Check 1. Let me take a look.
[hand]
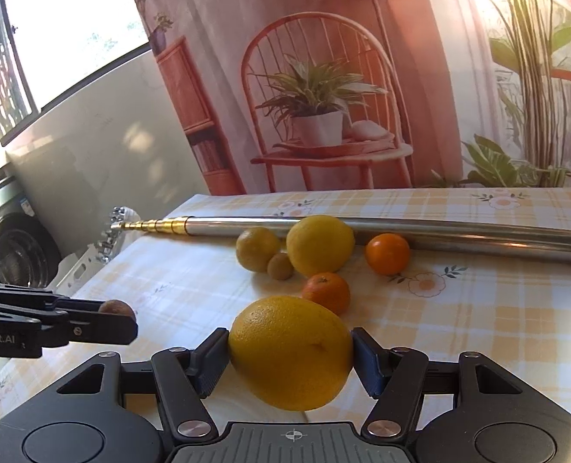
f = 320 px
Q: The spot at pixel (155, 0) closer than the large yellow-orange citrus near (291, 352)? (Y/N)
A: N
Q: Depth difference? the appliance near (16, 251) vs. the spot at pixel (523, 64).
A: 29.3 inches
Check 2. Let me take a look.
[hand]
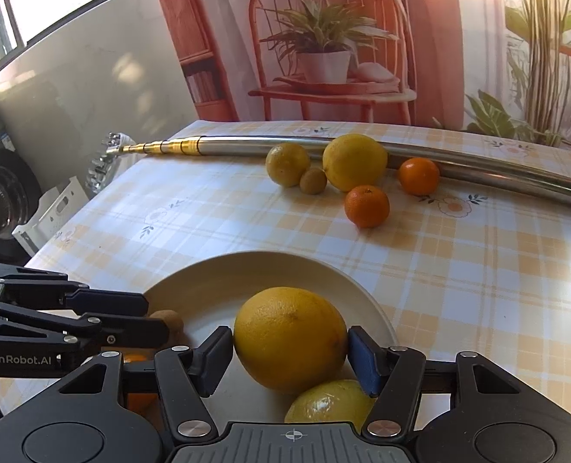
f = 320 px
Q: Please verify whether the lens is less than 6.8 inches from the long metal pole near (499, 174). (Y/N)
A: N
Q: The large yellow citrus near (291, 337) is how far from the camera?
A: 4.6 inches
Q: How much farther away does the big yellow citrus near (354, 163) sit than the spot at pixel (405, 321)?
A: 3.5 inches
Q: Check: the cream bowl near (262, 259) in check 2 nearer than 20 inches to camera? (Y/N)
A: Y
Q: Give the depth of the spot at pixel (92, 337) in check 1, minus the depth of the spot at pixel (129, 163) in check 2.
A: -16.7 inches
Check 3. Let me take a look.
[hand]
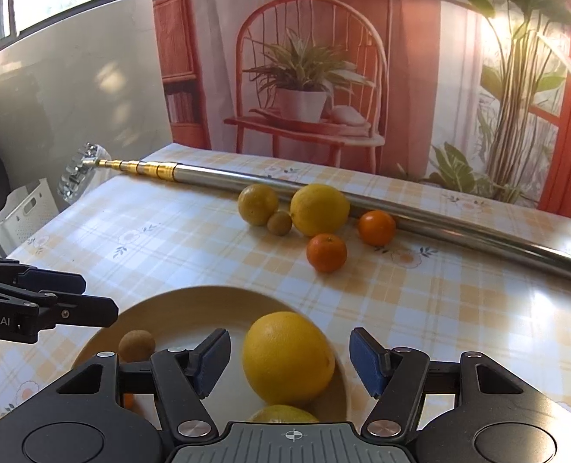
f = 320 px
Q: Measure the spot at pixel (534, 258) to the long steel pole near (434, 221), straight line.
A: 4.8 inches
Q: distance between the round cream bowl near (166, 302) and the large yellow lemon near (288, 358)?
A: 5.1 inches
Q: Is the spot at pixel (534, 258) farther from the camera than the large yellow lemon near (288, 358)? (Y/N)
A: Y
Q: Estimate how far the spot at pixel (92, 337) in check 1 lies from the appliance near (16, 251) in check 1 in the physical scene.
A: 60.5 inches
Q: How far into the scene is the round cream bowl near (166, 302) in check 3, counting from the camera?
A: 9.6 inches
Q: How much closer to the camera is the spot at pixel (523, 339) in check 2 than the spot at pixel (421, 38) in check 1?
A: 13.5 inches
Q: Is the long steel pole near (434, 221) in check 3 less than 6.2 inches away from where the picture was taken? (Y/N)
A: N
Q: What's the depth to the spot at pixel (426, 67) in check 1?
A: 20.8 inches
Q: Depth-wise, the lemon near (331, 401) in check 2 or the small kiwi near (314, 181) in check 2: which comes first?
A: the lemon
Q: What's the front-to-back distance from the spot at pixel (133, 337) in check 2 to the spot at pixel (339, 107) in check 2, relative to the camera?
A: 23.7 inches
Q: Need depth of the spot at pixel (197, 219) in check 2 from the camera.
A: 13.2 inches
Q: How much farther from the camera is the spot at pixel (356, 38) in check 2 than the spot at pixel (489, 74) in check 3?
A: 4.5 inches
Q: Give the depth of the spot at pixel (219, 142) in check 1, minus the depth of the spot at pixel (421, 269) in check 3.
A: 26.4 inches
